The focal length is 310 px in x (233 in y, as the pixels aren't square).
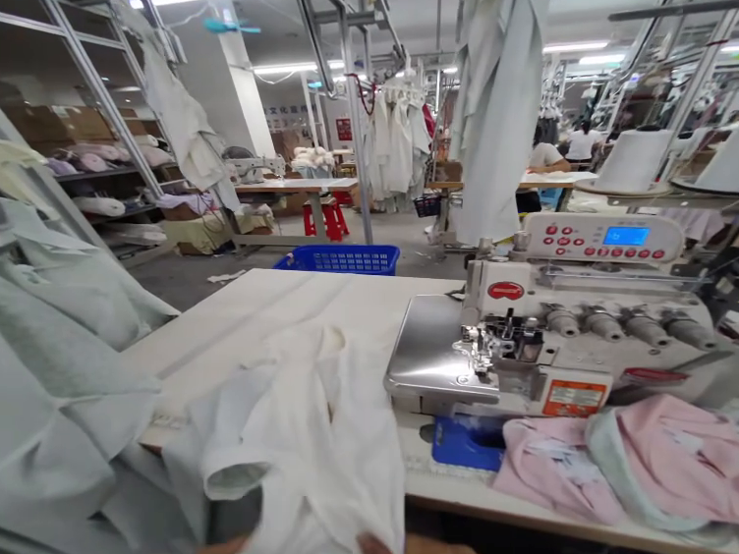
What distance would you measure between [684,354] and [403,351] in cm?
28.3

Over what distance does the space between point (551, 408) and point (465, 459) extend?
118 mm

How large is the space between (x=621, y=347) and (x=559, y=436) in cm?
14.1

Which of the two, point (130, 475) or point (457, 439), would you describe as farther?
point (130, 475)

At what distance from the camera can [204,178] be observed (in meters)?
1.72

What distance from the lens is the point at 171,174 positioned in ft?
13.49

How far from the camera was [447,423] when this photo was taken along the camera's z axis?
0.36 m

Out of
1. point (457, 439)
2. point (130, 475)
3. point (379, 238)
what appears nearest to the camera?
point (457, 439)

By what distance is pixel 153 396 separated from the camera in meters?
0.37

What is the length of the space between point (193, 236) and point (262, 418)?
10.383 ft

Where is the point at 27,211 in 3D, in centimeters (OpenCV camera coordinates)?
(-47.3, -11.9, 46.8)

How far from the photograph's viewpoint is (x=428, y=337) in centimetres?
38.1

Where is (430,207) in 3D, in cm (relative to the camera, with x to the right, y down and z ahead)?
(47.8, -70.4, 240.8)

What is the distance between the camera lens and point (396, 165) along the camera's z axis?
2.57 m

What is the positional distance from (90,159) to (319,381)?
420.5 centimetres

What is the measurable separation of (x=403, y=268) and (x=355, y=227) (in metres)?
1.18

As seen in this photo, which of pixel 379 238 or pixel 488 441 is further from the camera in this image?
pixel 379 238

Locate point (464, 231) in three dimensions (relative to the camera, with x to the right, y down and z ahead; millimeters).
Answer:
(328, -206, 1061)

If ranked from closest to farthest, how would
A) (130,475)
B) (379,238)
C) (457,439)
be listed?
(457,439)
(130,475)
(379,238)

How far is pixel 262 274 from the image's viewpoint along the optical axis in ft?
2.66

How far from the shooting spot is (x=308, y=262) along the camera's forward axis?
7.506 ft

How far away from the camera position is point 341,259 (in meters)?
2.30
